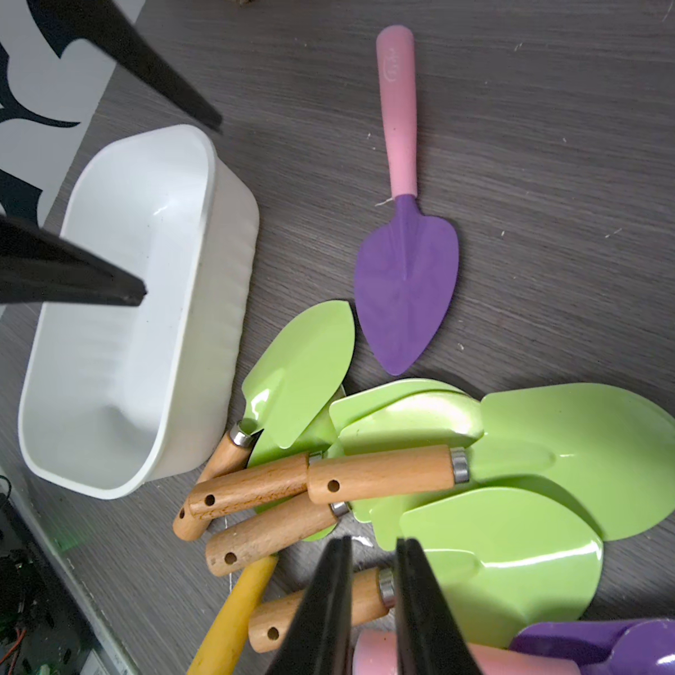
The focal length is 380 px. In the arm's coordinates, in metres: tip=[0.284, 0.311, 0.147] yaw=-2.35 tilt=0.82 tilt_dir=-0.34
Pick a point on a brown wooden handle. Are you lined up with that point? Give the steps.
Brown wooden handle: at (280, 620)
Where the gripper would land if it went straight down: (381, 556)
Offset right in the image: about -0.008 m
Offset up in the image: about -0.005 m
Image right, in the arm's axes = (cos(yaw), sin(yaw)) = (cos(-2.35), sin(-2.35)) = (-0.703, -0.711)
Image up, in the arm's axes = (-sin(yaw), cos(yaw)) = (0.711, -0.703)
Move = offset right * image right + offset up * image up = -0.008 * (-0.703, -0.711) + (-0.005) * (0.711, -0.703) = (0.002, 0.009) m
Target = tip + move = (0.284, 0.311) + (0.002, 0.009) = (0.286, 0.320) m
Length of the move = sqrt(0.002^2 + 0.009^2) = 0.009 m
Lined up (within 0.02 m)? 0.009 < 0.02, so yes
